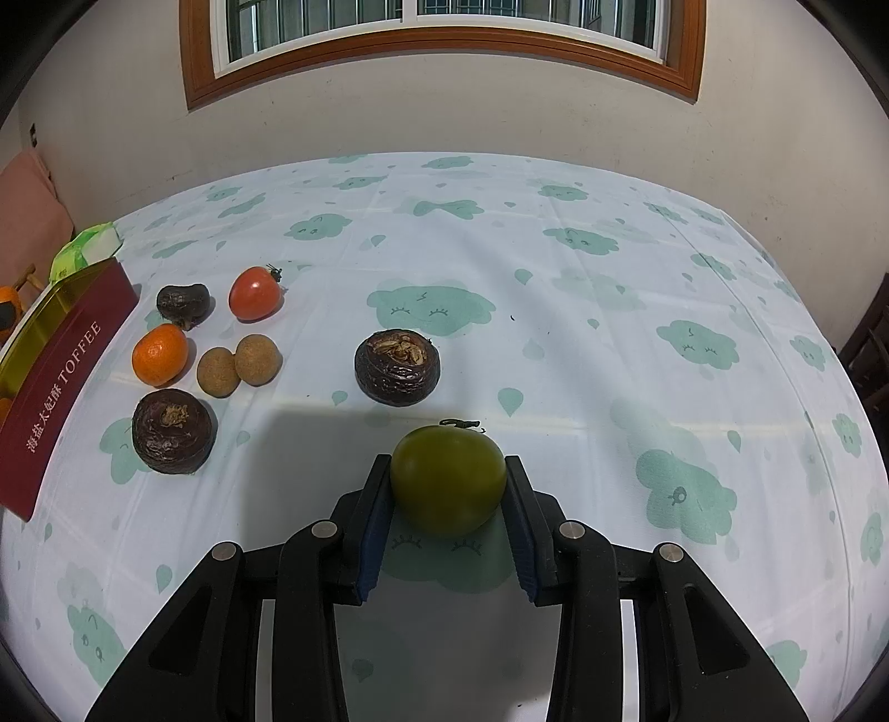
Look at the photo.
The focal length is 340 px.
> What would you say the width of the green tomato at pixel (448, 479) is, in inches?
About 1.4 in.
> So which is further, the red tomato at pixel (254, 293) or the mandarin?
The red tomato.
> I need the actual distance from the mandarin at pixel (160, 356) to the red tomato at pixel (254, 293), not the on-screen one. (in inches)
About 2.7 in.
